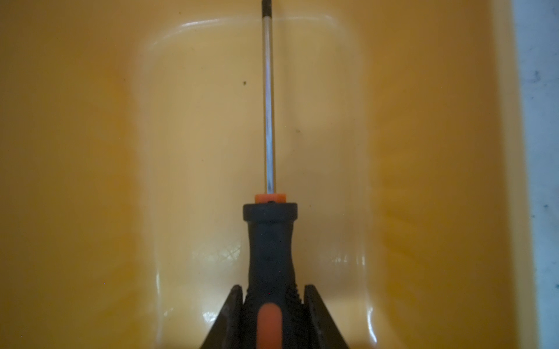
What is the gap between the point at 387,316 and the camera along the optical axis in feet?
0.363

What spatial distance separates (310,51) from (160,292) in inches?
6.37

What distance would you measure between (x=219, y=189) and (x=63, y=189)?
0.067m

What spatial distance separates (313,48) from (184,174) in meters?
0.104

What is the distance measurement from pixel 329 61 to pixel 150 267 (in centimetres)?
15.6

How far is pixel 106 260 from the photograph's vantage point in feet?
0.319

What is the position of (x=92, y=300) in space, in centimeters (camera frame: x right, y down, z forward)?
(-8.6, 5.2, 9.2)

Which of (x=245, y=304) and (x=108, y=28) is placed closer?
(x=245, y=304)

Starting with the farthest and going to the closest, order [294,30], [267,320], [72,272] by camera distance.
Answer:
[294,30]
[72,272]
[267,320]

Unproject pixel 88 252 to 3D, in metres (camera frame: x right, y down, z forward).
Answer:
(-0.088, 0.031, 0.091)

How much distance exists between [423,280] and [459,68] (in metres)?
0.079

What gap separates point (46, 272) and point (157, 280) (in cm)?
4.9

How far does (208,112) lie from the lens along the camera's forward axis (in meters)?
0.117

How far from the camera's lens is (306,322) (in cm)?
6.8

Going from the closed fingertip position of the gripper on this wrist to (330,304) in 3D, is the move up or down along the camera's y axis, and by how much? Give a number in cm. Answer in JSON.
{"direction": "down", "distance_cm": 1.9}

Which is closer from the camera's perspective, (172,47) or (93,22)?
(93,22)

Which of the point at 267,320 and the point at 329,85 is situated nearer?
the point at 267,320

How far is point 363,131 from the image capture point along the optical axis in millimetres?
113

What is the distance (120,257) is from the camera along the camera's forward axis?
0.103 metres

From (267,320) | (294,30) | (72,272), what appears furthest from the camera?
(294,30)

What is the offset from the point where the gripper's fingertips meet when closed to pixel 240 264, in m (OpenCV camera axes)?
(-0.020, -0.004, 0.023)

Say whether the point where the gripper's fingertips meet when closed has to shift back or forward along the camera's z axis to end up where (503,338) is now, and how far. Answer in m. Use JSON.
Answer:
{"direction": "back", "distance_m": 0.037}

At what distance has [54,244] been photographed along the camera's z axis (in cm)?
8.2

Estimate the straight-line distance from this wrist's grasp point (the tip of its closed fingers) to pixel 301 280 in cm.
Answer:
3.0

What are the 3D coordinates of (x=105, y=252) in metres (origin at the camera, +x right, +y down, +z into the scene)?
(-0.084, 0.032, 0.097)

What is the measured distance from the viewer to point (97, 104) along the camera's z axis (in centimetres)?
9.6

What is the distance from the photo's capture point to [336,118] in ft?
0.379
